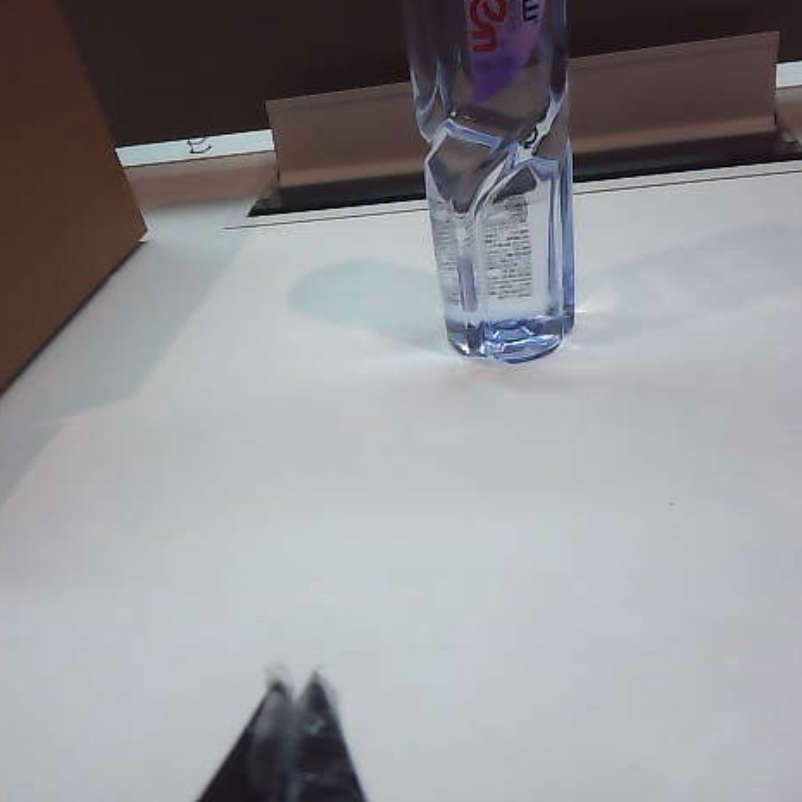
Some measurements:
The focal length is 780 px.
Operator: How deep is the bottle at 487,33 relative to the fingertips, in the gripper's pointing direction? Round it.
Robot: Approximately 24 cm
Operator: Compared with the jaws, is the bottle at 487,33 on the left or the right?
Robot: Right
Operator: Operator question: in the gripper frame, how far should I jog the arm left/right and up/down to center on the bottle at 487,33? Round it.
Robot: Right by 4 cm / up by 4 cm
